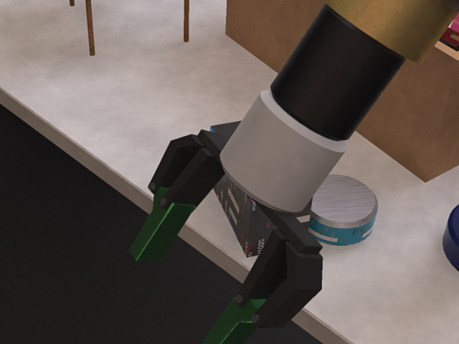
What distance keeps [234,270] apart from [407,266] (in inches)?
7.19

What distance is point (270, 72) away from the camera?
1.11 meters

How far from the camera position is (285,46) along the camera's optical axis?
3.528 feet

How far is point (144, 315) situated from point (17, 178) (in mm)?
596

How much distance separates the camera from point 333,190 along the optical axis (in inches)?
34.55

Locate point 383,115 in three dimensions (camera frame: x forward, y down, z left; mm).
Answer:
(965, -68, -185)

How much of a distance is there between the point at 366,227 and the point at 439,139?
14.4 centimetres

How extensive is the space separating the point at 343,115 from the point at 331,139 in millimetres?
16

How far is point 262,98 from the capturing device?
0.42m

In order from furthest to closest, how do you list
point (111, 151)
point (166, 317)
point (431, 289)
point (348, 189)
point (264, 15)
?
1. point (166, 317)
2. point (264, 15)
3. point (111, 151)
4. point (348, 189)
5. point (431, 289)

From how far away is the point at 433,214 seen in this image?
907 millimetres

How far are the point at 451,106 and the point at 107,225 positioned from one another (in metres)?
1.31

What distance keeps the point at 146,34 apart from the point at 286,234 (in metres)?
0.80

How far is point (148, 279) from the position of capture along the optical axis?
192.2 centimetres

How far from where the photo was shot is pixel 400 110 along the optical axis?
3.077 ft

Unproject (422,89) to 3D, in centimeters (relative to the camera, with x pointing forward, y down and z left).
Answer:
(89.7, -9.2, -21.5)

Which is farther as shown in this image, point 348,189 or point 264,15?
point 264,15

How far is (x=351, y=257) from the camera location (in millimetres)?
851

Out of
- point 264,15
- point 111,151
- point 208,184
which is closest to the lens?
point 208,184

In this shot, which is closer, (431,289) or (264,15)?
(431,289)

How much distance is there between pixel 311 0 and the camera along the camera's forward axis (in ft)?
3.27

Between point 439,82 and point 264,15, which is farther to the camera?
point 264,15

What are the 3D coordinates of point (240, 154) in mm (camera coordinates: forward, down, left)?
(425, -9, -6)
